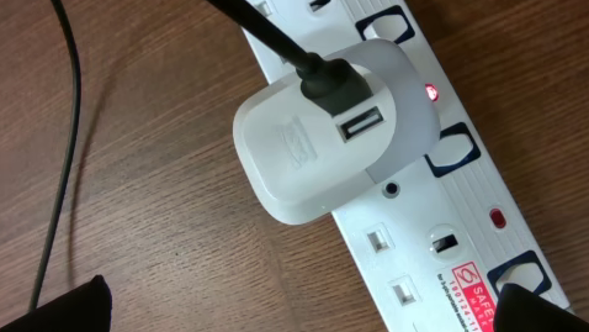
The power strip seen at (x=436, y=235) lies roughly 7.7 centimeters from the fingertips.
